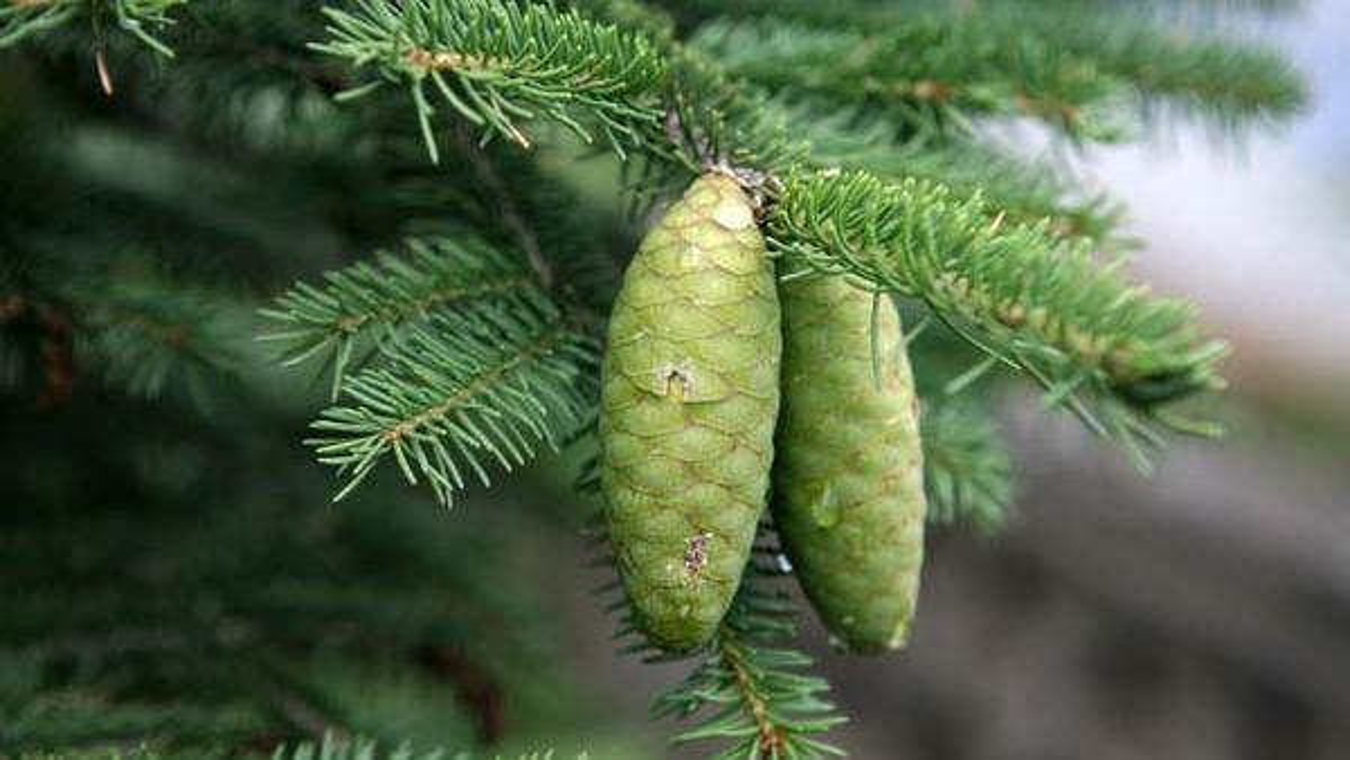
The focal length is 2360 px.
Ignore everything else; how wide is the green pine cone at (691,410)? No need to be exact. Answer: In reality, the green pine cone at (691,410) is 3 centimeters wide.
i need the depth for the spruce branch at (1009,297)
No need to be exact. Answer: Looking through the camera, the spruce branch at (1009,297) is about 36 centimeters away.
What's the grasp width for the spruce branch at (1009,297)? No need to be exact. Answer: Measured across, the spruce branch at (1009,297) comes to 2 centimeters.
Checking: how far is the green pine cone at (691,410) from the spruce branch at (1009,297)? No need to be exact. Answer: A string stretched from the green pine cone at (691,410) to the spruce branch at (1009,297) would measure 5 centimeters.
